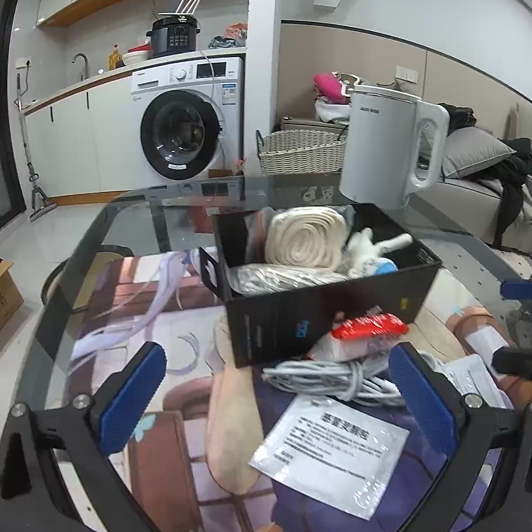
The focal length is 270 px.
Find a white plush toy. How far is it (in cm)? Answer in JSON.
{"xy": [362, 261], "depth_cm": 21.8}
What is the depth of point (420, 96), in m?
1.421
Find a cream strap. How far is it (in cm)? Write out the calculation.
Location: (305, 237)
Edges: (267, 233), (345, 239)
Size in pixels = sqrt((345 - 267)^2 + (239 - 233)^2) = 78 px
Actual size ≈ 7.6 cm
Distance = focal length * actual size / size in pixels = 270 * 7.6 / 78 = 26.3 cm
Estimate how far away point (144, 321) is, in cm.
22.6
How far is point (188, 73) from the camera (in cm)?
100.4
